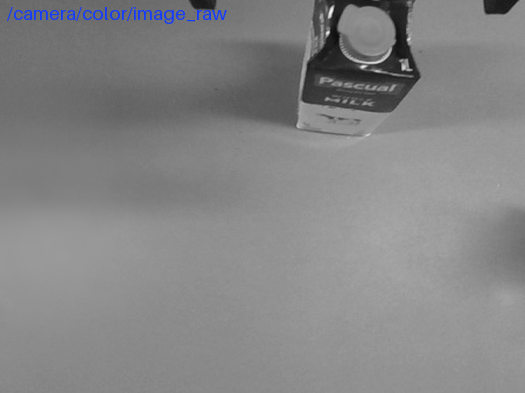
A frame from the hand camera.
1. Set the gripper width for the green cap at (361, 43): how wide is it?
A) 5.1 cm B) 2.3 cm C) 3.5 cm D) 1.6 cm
C
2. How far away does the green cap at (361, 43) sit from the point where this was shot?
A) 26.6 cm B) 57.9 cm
A
